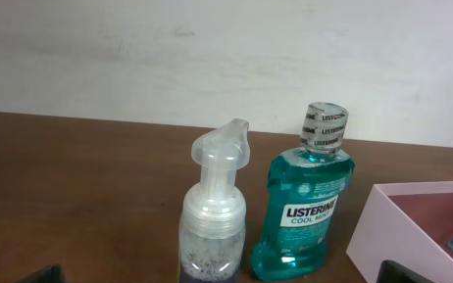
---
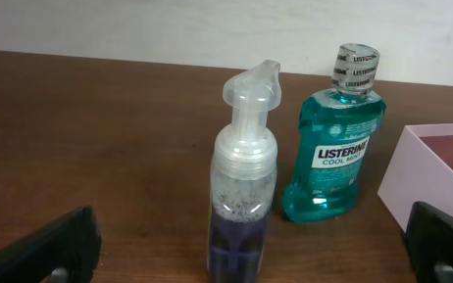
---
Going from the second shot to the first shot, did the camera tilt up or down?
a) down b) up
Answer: b)
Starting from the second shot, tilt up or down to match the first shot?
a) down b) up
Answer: b)
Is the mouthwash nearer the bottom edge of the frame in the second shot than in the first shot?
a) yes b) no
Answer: b)
